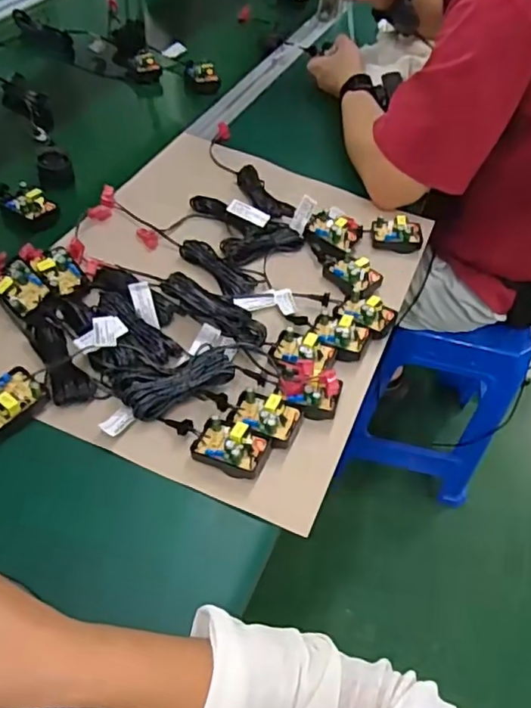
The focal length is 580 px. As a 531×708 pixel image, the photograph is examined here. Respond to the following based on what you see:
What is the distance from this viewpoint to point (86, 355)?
0.523 metres

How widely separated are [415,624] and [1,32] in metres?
1.308

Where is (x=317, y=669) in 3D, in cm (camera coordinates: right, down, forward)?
(3.1, 19.1, 33.8)

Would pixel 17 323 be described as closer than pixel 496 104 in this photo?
Yes

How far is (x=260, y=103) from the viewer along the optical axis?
0.972 meters

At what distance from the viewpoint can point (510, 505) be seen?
1469mm

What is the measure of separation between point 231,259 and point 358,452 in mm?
739

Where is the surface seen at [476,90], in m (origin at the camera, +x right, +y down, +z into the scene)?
(0.230, -0.286, 0.667)

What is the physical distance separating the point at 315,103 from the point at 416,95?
0.332m

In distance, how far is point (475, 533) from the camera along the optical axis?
4.760 feet

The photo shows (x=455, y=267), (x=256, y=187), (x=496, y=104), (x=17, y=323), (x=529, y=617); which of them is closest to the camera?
(x=17, y=323)

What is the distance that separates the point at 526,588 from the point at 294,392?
1.146 meters

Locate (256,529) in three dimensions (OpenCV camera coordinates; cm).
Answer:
(-0.7, 13.4, 43.7)

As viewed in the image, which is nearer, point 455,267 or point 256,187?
point 256,187

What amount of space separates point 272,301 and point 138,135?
54.7 centimetres

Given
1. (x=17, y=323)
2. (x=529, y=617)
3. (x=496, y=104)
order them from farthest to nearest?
(x=529, y=617), (x=496, y=104), (x=17, y=323)

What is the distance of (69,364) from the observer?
500mm

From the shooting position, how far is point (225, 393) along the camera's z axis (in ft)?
1.689

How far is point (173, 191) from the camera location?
29.56 inches

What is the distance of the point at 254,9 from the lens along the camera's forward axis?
1345 millimetres

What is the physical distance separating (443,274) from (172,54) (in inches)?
23.05

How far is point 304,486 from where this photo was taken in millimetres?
472

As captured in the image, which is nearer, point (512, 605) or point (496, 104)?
point (496, 104)
